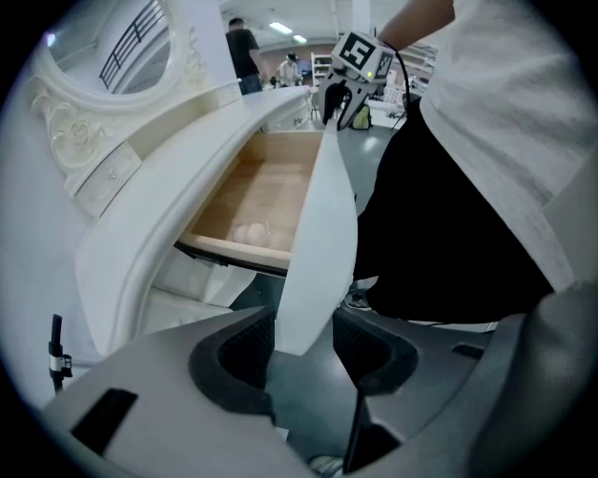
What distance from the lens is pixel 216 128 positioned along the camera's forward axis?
0.224 metres

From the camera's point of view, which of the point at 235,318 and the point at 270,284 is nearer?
the point at 235,318

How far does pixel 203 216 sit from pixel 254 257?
0.228 metres

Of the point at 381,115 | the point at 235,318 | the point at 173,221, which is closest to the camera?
the point at 235,318

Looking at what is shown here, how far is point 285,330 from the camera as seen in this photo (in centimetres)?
8.9

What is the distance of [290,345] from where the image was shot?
86 mm

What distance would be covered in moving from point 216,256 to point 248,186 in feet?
0.690

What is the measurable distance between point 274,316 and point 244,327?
0.031m

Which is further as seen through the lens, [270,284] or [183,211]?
[270,284]

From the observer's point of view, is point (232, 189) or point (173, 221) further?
point (232, 189)

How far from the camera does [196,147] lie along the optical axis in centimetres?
18.3

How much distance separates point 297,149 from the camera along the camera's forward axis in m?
0.326

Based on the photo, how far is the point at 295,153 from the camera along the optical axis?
0.335 meters

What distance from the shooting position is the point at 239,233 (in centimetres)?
22.0

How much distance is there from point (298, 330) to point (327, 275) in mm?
44

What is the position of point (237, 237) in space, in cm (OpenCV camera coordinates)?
(-9.9, -0.3, 22.1)

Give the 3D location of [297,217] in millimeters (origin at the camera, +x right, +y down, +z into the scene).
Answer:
(-4, -41, 263)

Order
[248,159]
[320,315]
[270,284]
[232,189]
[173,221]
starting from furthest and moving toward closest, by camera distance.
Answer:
[270,284]
[248,159]
[232,189]
[173,221]
[320,315]

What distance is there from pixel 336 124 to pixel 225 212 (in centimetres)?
30.2

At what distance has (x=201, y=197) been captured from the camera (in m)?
0.145

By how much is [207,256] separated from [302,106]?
61.5cm

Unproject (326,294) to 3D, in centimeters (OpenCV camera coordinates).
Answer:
(1.9, 3.9, 9.8)

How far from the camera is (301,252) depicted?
0.353ft
